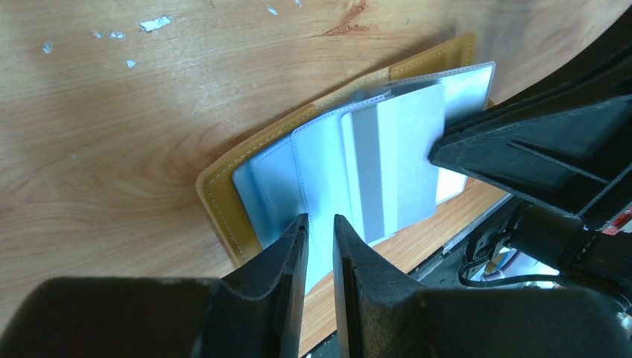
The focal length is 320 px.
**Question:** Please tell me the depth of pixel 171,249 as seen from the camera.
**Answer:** 12.3 cm

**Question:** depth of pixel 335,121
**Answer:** 13.8 cm

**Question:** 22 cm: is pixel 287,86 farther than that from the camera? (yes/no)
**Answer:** no

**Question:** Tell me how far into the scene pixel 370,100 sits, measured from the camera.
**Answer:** 14.1 cm

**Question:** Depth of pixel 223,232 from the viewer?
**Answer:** 12.7 cm

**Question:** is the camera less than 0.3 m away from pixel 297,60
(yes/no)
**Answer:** yes

